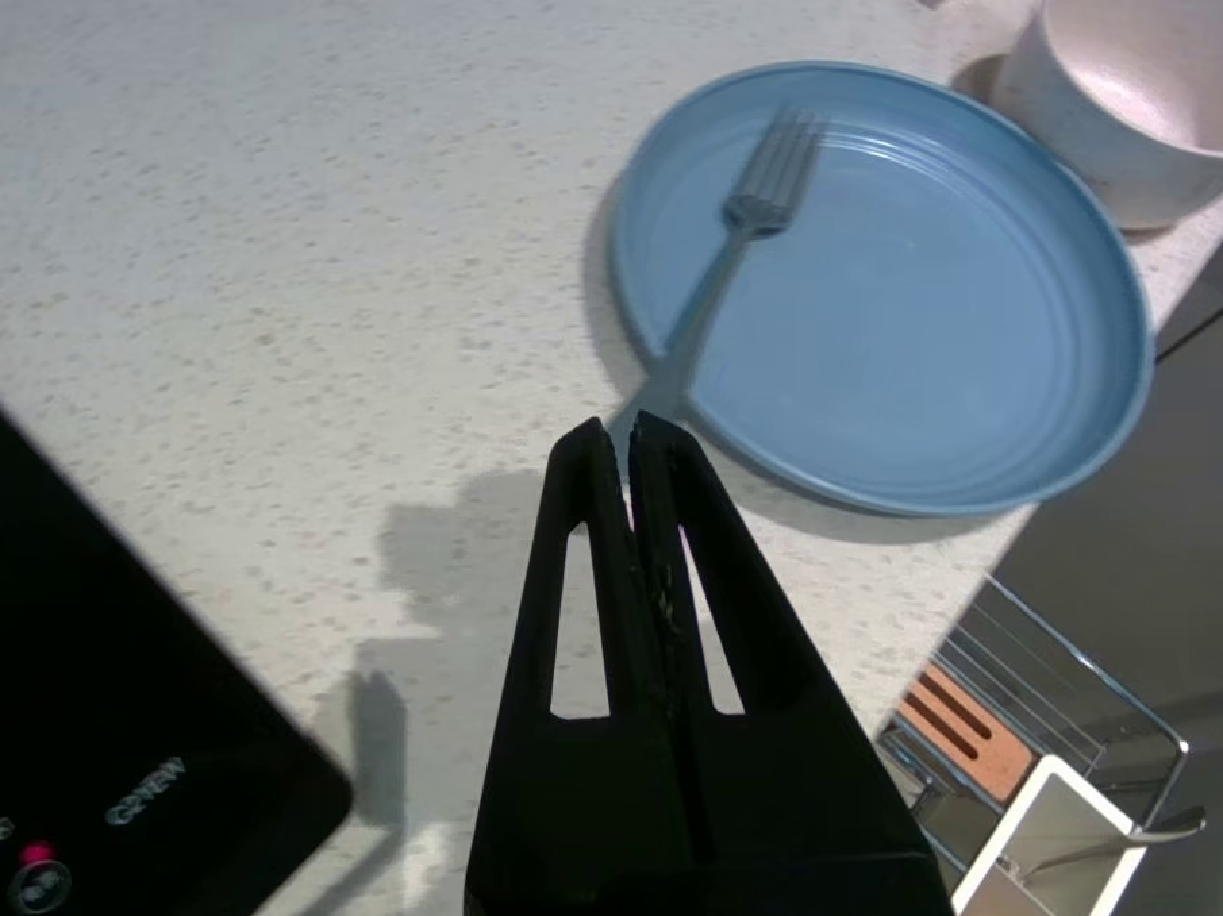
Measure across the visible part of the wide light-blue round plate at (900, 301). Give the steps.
True size ≈ 19.1 cm
Endpoints: (629, 166), (1135, 419)
Apparent size = √((1135 - 629)² + (419 - 166)²) = 566 px
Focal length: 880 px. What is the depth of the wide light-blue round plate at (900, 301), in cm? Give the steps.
Depth = focal length · true size / apparent size = 880 · 19.1 / 566 = 29.7 cm
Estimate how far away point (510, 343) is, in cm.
30.6
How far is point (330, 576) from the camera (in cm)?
26.4
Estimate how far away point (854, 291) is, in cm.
32.3
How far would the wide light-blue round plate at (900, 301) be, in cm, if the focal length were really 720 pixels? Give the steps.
Depth = focal length · true size / apparent size = 720 · 19.1 / 566 = 24.3 cm
